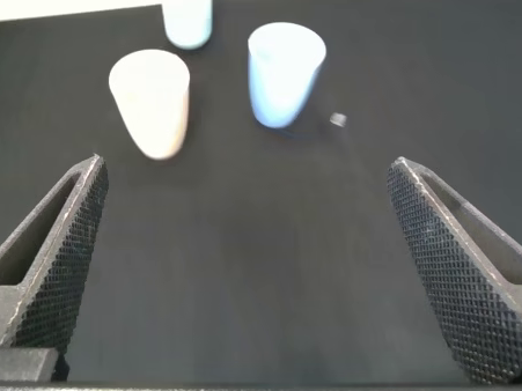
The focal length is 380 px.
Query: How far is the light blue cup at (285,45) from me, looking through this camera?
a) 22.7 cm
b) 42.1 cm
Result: b
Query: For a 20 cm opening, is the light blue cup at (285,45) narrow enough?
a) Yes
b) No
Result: a
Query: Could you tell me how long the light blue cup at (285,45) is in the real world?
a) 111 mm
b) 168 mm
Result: a
